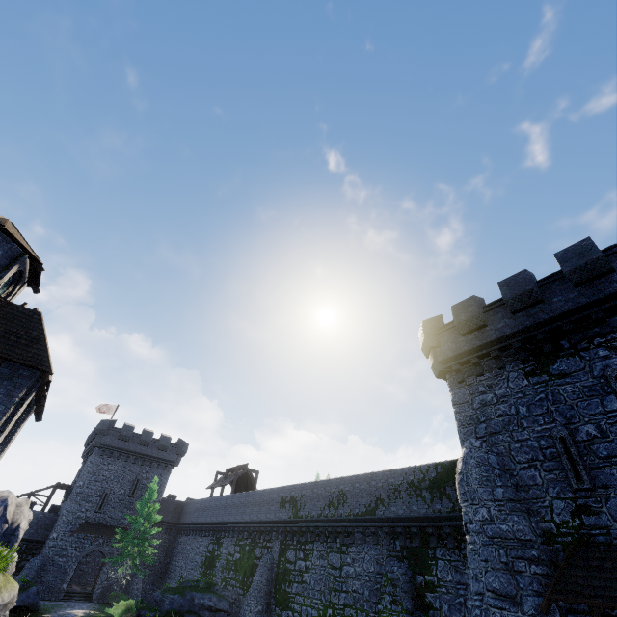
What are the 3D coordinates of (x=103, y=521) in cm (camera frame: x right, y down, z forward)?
(-2380, 2470, 3584)

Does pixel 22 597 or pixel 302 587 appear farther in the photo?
pixel 22 597

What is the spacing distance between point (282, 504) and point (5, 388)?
2185 centimetres

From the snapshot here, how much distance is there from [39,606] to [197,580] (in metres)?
11.4

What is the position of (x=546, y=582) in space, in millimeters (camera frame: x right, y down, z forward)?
(7583, 8752, 9844)

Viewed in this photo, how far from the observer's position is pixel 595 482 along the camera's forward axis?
10.2 meters

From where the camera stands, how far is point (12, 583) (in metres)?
10.1

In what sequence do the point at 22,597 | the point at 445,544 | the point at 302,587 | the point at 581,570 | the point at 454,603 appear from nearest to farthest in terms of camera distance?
the point at 581,570 < the point at 454,603 < the point at 445,544 < the point at 302,587 < the point at 22,597

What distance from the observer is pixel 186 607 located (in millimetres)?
23609

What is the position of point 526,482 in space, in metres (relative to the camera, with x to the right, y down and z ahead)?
(8.23, 6.56, 11.63)

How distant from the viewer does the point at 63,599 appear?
31344mm

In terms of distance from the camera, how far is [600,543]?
9.51 m

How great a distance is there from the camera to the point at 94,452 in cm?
3828

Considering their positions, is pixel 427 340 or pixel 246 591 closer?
pixel 427 340

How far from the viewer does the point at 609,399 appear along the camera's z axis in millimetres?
10844

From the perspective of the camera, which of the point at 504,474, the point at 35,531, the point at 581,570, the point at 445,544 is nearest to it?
the point at 581,570

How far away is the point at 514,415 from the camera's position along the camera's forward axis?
13.0 m

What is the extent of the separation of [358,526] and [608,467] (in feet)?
47.7

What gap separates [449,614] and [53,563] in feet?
130

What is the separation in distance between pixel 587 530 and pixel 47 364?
20.8 metres

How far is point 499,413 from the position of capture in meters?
13.5

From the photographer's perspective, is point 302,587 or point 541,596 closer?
point 541,596

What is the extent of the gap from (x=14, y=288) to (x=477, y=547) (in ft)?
83.0
